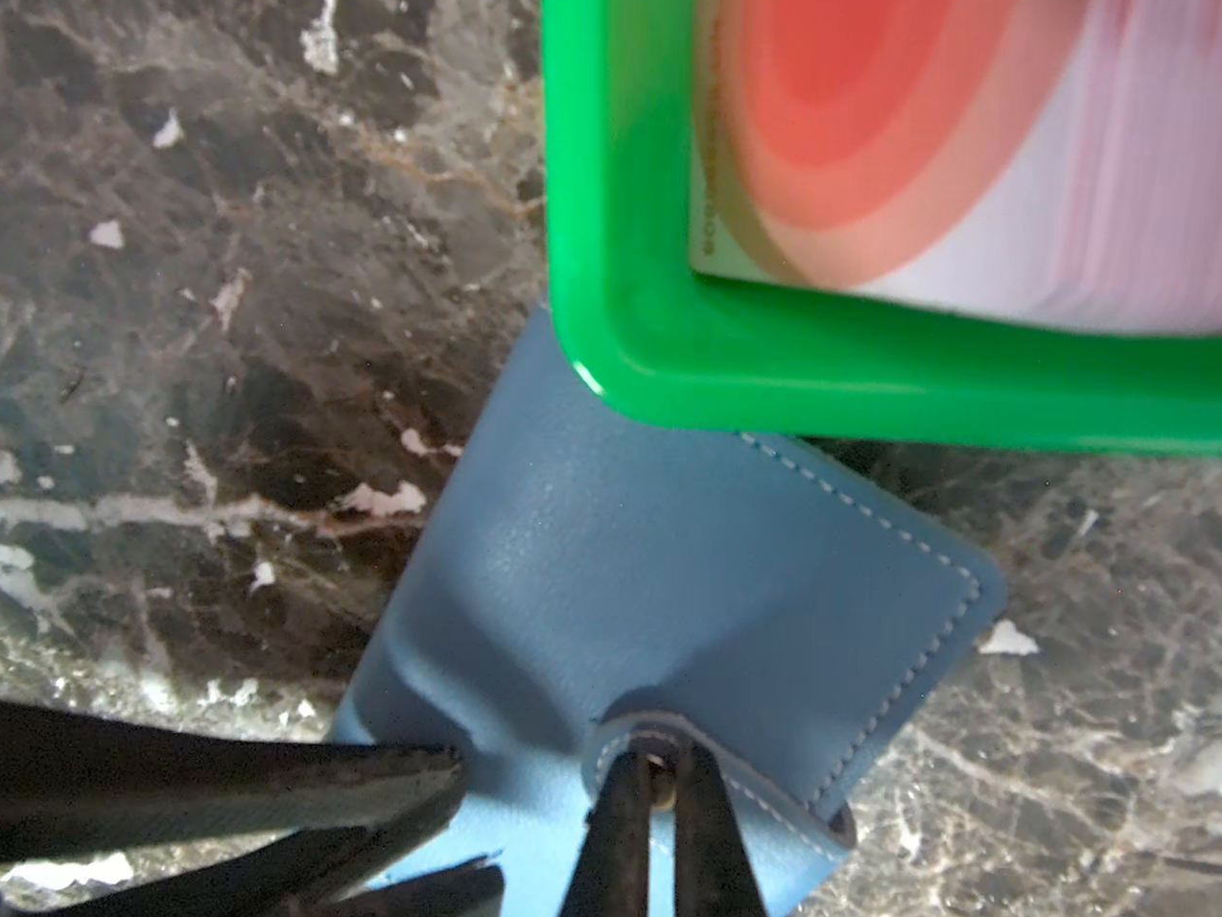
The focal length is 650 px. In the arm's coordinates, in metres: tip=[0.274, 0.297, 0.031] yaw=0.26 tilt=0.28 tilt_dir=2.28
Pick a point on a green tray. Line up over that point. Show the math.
Green tray: pixel (640, 377)
Where the gripper would land: (673, 687)
Offset right in the picture ≈ 0.000 m
Offset up in the picture ≈ 0.060 m
Picture right, in the arm's axes = (cos(yaw), sin(yaw)) = (cos(0.26), sin(0.26)) = (0.966, 0.257)
Picture up, in the arm's axes = (-sin(yaw), cos(yaw)) = (-0.257, 0.966)
Move = offset right × picture right + offset up × picture up = 0.000 × (0.966, 0.257) + 0.060 × (-0.257, 0.966) = (-0.015, 0.058) m
Target = tip + move = (0.274, 0.297) + (-0.015, 0.058) = (0.259, 0.355) m
Distance to move = √((-0.015)² + 0.058²) = 0.060 m
Lined up already (within 0.02 m)? 0.060 ≥ 0.02, so no
